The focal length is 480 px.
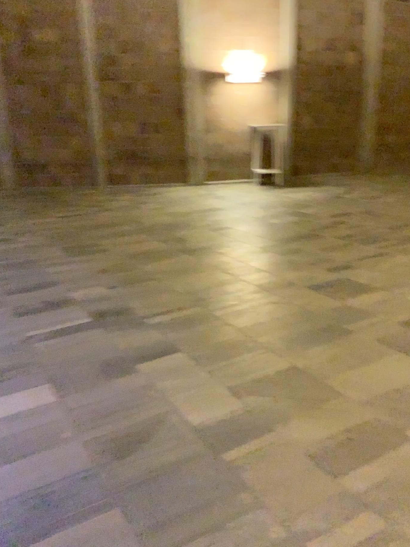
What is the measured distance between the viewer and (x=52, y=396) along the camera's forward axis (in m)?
2.47

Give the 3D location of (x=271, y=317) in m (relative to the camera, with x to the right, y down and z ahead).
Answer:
(0.45, 0.30, 3.31)

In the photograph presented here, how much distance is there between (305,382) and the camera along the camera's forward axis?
2501mm

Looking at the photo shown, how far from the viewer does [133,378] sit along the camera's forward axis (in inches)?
103

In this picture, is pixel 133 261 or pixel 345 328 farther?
pixel 133 261

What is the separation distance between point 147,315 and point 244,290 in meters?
0.83

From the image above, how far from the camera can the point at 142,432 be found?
7.11 feet

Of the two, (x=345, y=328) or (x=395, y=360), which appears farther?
(x=345, y=328)

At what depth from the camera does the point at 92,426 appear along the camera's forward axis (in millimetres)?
2231

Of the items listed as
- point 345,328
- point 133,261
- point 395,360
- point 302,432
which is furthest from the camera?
point 133,261

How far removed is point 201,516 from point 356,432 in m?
0.80

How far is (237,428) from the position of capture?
2.17 m

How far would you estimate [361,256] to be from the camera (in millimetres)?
4510

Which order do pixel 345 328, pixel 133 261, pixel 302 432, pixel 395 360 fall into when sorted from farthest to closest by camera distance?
pixel 133 261
pixel 345 328
pixel 395 360
pixel 302 432

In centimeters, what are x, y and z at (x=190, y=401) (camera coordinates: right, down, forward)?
(-7, 63, 239)

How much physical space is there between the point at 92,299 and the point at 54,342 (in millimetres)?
736

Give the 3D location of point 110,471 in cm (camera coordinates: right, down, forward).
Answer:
(-38, 79, 194)

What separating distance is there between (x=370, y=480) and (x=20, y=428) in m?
1.53

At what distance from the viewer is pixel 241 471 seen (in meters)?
1.91

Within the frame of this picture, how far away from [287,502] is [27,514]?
0.93 metres

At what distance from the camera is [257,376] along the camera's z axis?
2.59 meters

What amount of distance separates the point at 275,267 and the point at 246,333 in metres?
1.35

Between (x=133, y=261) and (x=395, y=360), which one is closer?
(x=395, y=360)
